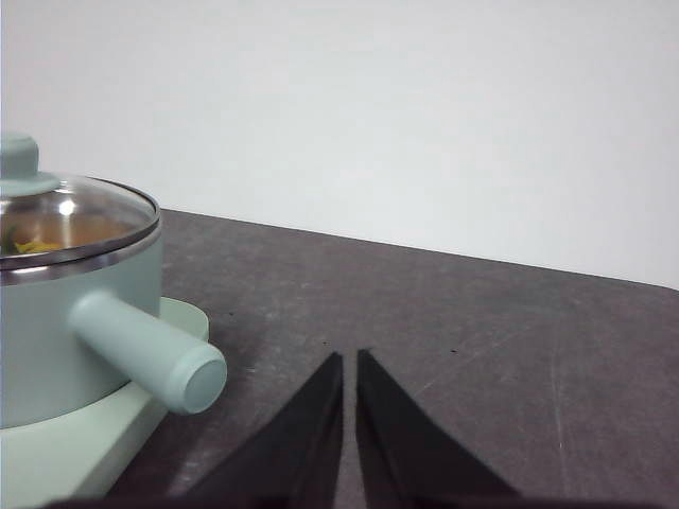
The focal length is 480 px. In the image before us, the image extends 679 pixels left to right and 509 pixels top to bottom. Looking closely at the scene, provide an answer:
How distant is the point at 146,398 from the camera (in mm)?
275

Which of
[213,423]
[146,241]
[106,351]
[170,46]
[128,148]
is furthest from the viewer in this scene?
[128,148]

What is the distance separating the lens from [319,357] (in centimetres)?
43.3

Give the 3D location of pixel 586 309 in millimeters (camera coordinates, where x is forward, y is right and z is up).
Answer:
(612, 303, -72)

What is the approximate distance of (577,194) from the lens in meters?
0.69

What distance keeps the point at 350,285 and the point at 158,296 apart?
0.31 meters

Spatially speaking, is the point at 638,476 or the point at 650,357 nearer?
the point at 638,476

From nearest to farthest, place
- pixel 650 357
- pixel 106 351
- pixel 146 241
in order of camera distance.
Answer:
pixel 106 351 < pixel 146 241 < pixel 650 357

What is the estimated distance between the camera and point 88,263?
0.24 metres

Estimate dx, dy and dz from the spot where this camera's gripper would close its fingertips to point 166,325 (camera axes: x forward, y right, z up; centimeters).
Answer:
(10.6, -8.8, -0.5)

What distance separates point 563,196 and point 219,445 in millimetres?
582

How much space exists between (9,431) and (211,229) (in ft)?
1.61

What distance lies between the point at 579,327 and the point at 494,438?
0.26 metres

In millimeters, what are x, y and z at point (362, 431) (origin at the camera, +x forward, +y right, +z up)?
(106, 3, -40)

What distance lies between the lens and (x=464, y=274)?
672 millimetres

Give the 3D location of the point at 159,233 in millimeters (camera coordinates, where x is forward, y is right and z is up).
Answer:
(295, -116, 12)

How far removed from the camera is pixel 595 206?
0.69 metres

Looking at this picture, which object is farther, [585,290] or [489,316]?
[585,290]

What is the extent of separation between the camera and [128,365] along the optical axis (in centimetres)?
21.7

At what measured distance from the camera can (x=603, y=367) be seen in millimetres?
481

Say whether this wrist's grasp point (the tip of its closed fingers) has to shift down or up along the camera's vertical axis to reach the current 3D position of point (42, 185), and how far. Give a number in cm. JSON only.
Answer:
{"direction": "up", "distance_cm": 6.7}

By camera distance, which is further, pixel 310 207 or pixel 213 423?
pixel 310 207

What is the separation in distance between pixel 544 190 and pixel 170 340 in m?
0.61

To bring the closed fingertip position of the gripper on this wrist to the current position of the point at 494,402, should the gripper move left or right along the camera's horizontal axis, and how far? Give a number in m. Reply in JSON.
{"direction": "right", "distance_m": 0.123}

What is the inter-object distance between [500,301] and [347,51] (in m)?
0.40

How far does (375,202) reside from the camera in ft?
2.41

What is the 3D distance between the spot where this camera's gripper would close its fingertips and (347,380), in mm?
296
